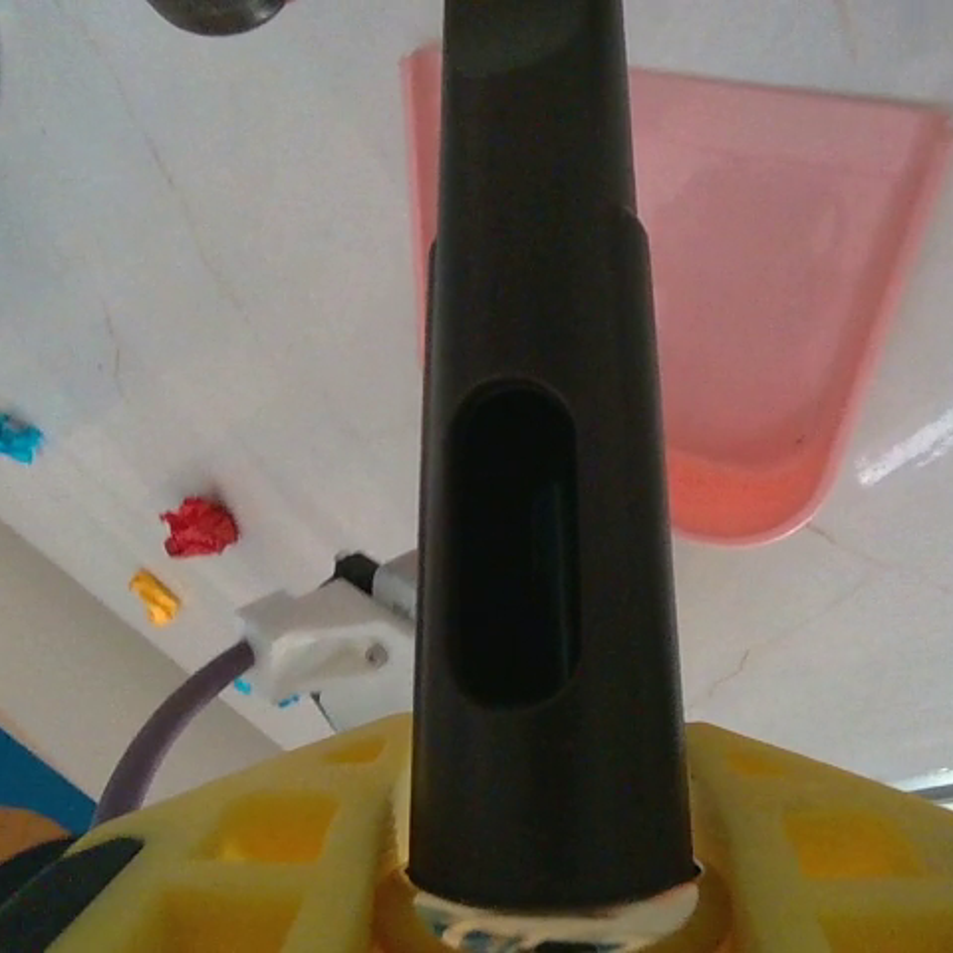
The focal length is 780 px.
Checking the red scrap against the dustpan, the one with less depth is the dustpan.
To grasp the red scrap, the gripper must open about 1.5 inches.
